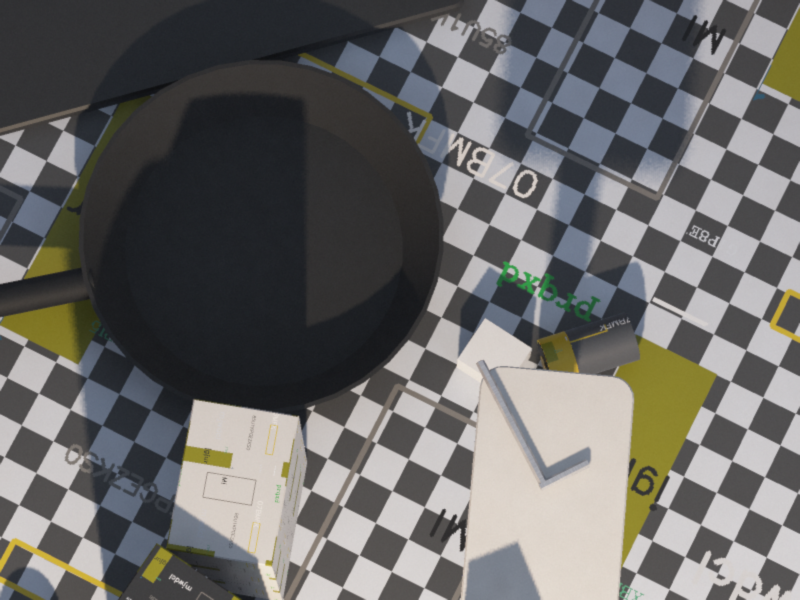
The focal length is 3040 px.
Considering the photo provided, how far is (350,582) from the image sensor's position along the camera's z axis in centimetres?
198.8

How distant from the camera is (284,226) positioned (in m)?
2.038

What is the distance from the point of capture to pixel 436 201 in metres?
1.999

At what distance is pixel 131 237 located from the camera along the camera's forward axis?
203.6 centimetres

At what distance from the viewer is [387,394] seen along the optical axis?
6.614ft

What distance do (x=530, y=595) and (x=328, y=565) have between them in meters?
0.284

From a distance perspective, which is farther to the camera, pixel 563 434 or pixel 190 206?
pixel 190 206

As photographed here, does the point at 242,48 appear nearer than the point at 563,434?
No

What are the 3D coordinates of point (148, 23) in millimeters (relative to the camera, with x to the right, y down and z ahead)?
(-171, -188, 2061)

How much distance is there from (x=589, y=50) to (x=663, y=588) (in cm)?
37.0

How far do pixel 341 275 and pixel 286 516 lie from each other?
212mm

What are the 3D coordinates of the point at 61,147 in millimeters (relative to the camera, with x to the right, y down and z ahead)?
(-229, -103, 2054)

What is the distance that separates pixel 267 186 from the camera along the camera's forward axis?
2044 mm

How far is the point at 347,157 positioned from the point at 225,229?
0.096m

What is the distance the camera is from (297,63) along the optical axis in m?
2.020

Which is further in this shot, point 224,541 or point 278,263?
point 278,263

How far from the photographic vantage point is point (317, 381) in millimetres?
2002

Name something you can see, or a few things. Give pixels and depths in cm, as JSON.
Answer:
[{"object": "hex key", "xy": [521, 438], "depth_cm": 174.9}, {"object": "battery", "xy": [591, 346], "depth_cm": 199.0}]
